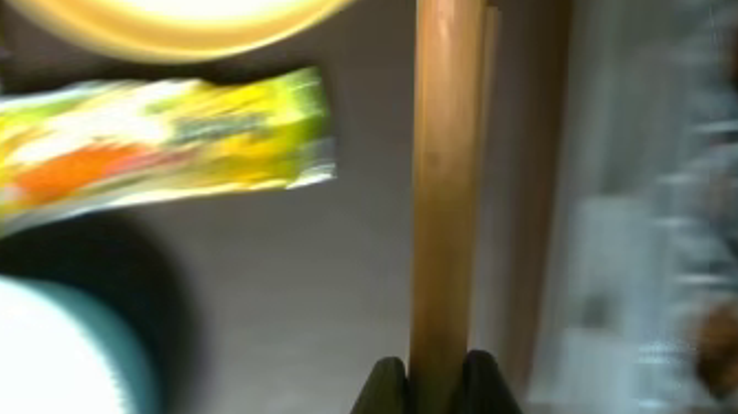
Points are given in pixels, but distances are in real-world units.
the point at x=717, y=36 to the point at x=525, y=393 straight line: 0.150 metres
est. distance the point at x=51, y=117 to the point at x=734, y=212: 0.255 metres
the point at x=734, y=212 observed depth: 0.252 metres
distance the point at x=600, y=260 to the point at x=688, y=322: 0.039 metres
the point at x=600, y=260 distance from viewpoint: 0.260 metres
